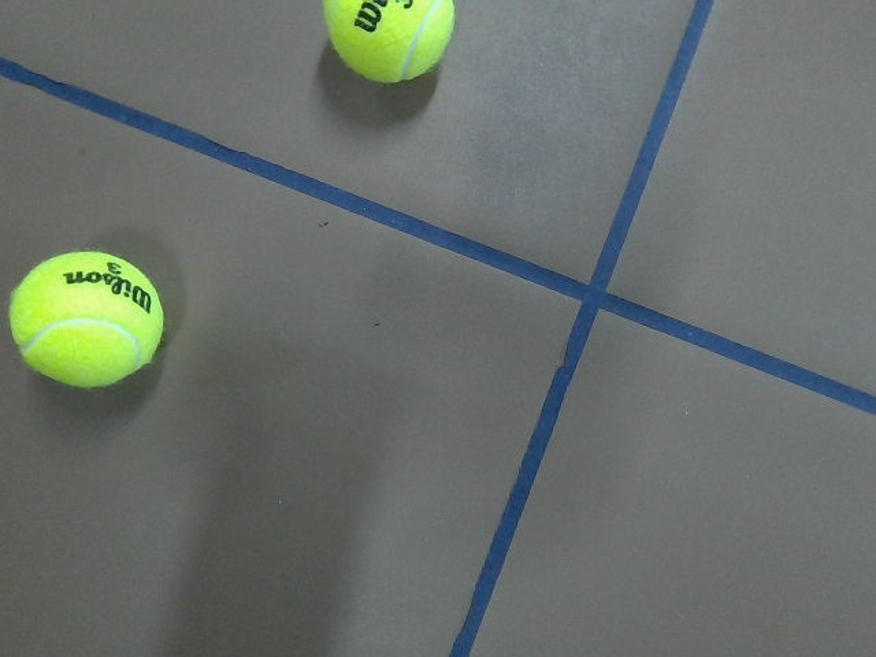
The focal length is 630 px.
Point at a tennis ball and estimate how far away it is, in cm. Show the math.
Pixel: (86, 315)
Edge pixels: (86, 252), (86, 386)
Span in pixels = 386 - 252 = 134 px
Physical span ≈ 6.6 cm
Depth = focal length × physical span / span in pixels = 630 × 6.6 / 134 = 31.0 cm
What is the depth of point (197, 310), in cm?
35.9
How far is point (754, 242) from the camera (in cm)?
36.7
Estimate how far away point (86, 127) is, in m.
0.364
